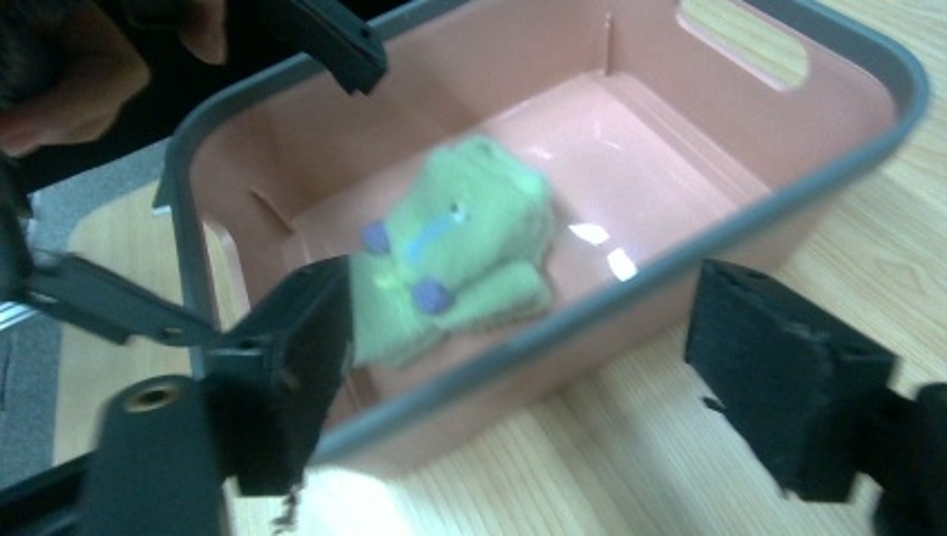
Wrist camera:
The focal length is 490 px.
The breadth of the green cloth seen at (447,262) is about 0.093 meters.
